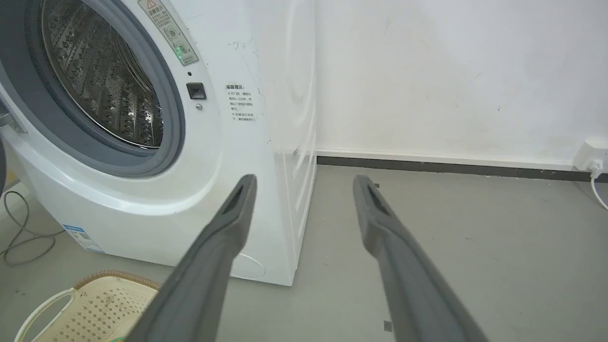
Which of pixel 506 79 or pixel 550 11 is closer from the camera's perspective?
pixel 550 11

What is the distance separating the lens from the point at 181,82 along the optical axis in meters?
0.315

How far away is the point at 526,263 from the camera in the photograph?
61.4 cm

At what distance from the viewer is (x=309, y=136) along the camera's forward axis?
0.696 meters

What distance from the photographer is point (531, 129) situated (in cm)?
76.6

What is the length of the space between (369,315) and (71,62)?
822mm

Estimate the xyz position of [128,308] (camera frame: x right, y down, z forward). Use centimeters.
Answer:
(-39.4, 30.9, 53.0)

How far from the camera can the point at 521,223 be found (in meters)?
0.711

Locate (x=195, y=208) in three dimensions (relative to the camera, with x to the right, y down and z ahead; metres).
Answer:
(-0.197, 0.067, 0.438)

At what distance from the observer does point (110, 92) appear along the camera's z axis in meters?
0.535

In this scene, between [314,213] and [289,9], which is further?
[314,213]

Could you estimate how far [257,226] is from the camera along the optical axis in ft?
1.450

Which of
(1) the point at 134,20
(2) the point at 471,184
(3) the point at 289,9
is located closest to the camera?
(1) the point at 134,20

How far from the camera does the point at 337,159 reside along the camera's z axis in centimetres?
94.8

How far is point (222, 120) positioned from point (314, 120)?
0.508 metres

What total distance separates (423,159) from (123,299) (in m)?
0.953

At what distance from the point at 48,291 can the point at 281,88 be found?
81.9 centimetres
